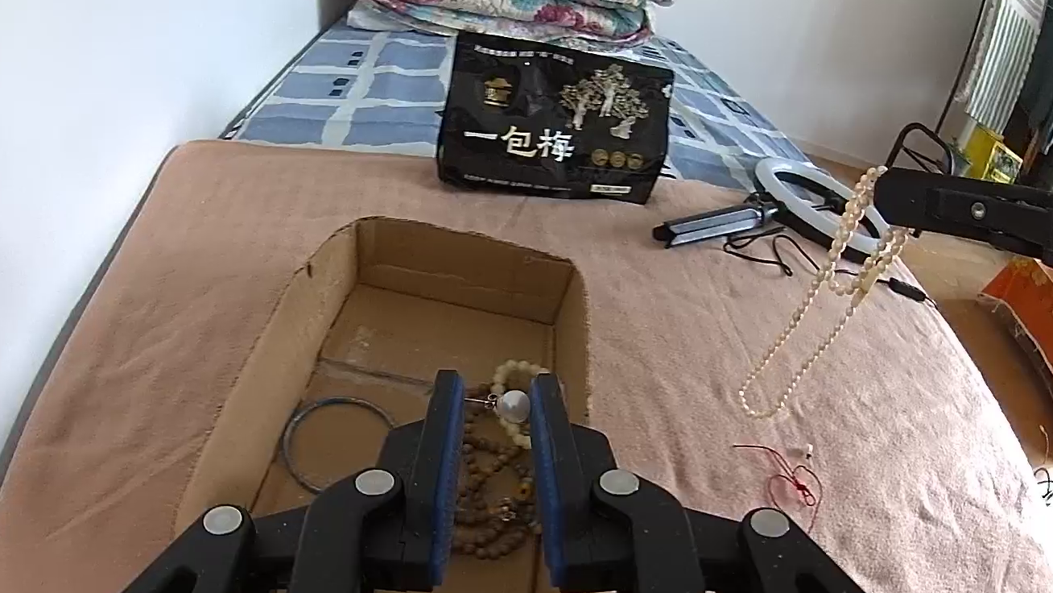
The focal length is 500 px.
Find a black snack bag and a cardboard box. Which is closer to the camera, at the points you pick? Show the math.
Black snack bag: pixel (538, 118), depth ~ 47.2 cm
Cardboard box: pixel (390, 303), depth ~ 35.8 cm
Depths: 35.8 < 47.2
Answer: cardboard box
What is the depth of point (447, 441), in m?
0.092
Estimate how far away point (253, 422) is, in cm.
23.1
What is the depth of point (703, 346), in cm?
37.8
